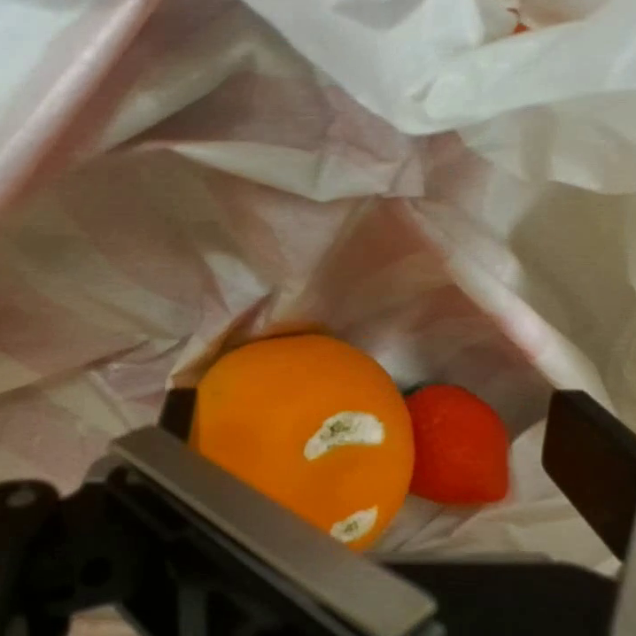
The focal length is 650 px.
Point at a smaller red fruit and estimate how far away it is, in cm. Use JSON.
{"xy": [461, 450], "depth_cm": 23.1}
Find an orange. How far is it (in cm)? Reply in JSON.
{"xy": [293, 423], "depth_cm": 19.1}
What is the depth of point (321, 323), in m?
0.235
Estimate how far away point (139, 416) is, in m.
0.234
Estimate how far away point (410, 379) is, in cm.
25.3
